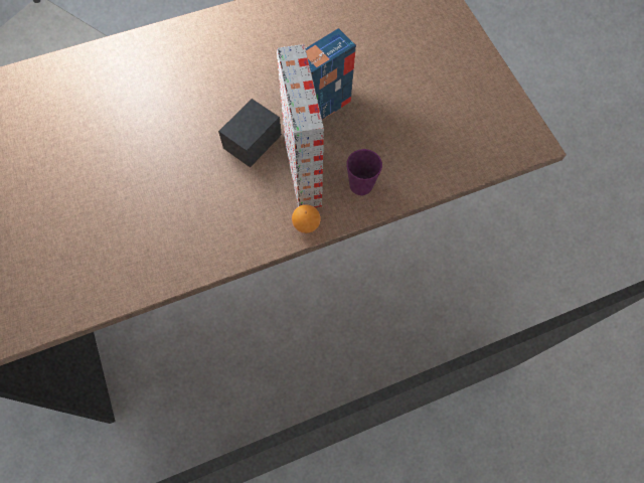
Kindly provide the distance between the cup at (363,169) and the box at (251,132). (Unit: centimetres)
27 cm
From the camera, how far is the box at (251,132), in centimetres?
126 cm
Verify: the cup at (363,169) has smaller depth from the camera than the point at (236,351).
yes
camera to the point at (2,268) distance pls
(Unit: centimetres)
121 cm
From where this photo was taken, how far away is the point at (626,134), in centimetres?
249 cm
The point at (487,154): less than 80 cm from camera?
no
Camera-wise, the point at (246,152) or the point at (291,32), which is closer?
the point at (246,152)
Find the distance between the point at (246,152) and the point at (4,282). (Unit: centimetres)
60 cm
